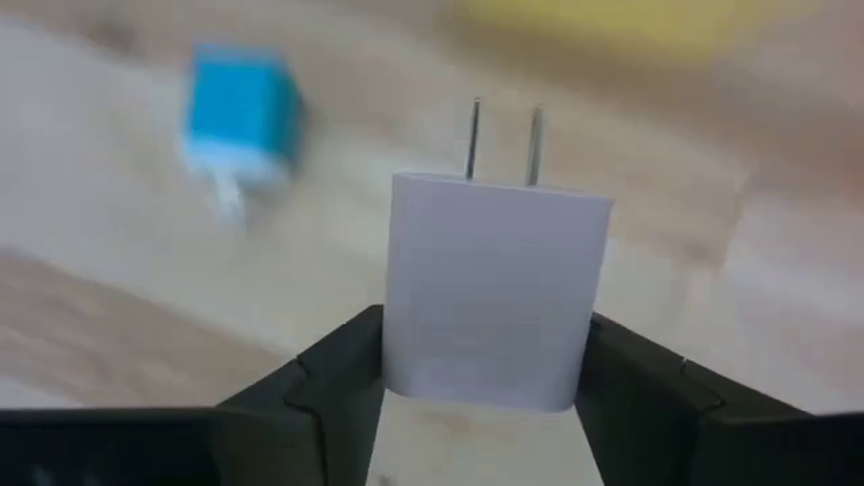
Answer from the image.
Operator: Would a gripper nudging the light-blue plug block located at (x=242, y=115) straight to the image's closest side edge push it left or right?
(a) right
(b) left
Robot: b
Operator: In image coordinates where y increases downward, which object has the bigger y value: the pale pink plug block located at (x=493, y=276) or the prongs?
(a) the prongs
(b) the pale pink plug block
Robot: b
Operator: Turn the image upside down: which of the prongs or the pale pink plug block located at (x=493, y=276) would now appear lower?
(a) the prongs
(b) the pale pink plug block
Robot: a
Operator: Turning the photo upside down by spinning it 180 degrees, on which side would the light-blue plug block located at (x=242, y=115) appear, left or right?
(a) right
(b) left
Robot: a
Operator: Relative to the pale pink plug block located at (x=493, y=276), does the prongs belong to the foreground or the background of the shot?
(a) the background
(b) the foreground
Robot: a
